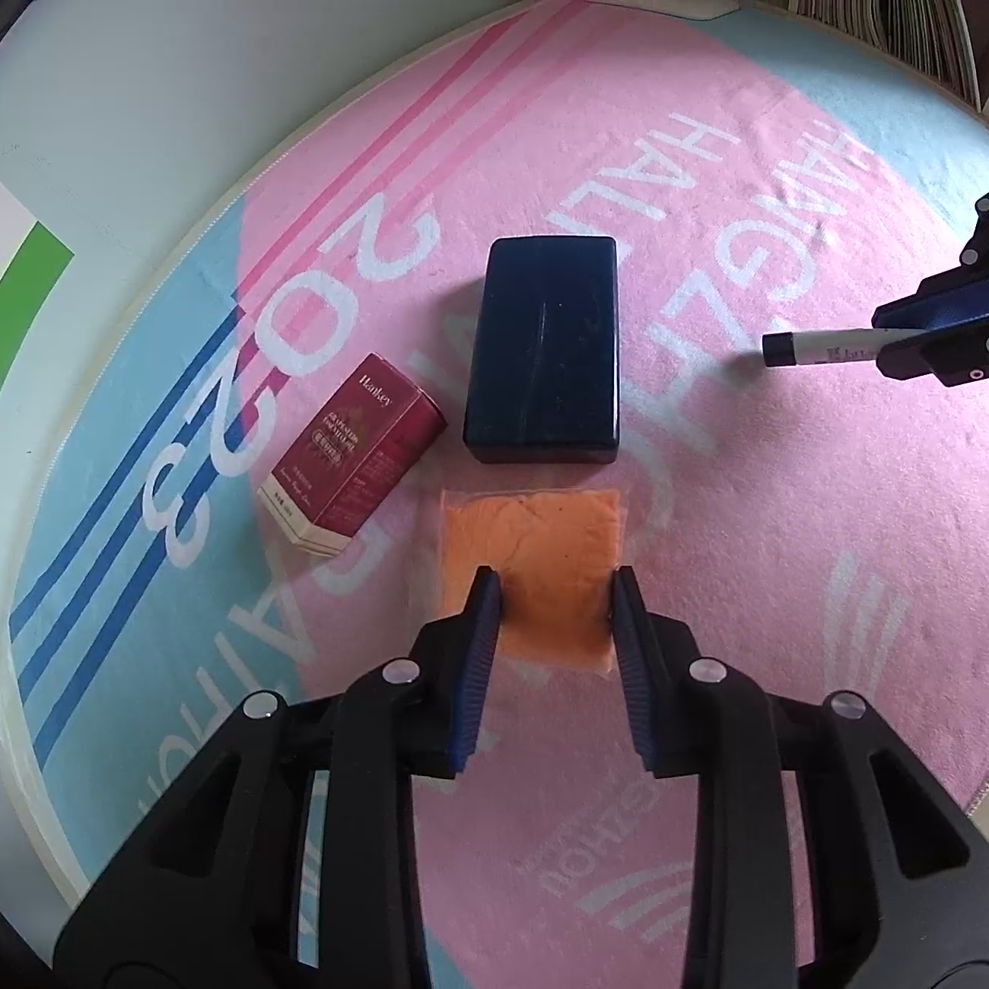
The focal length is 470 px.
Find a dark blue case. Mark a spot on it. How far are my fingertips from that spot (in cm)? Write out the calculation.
Where the fingertips would meet: at (554, 598), depth ≈ 13.1 cm
Dark blue case: at (546, 367), depth ≈ 15.2 cm
Ahead = object depth − fingertip depth = 15.2 − 13.1 = 2.1 cm
Right of the fingertips ≈ -0.3 cm
Down from the fingertips ≈ -7.0 cm
Straight-line distance = √(ahead² + right² + down²) = √(2.1² + (-0.3)² + (-7.0)²) = 7.3 cm
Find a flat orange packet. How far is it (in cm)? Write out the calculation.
Position in the image: (535, 550)
Opposite edges: (516, 659), (527, 491)
Span in pixels = √((527 − 516)² + (659 − 491)²) = 168 px
Real span ≈ 4.6 cm
Depth = focal length × real span / span in pixels = 470 × 4.6 / 168 = 12.9 cm
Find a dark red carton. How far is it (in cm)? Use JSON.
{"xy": [356, 455], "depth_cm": 14.3}
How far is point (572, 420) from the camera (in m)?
0.15
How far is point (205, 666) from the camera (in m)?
0.16
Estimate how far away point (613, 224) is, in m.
0.19
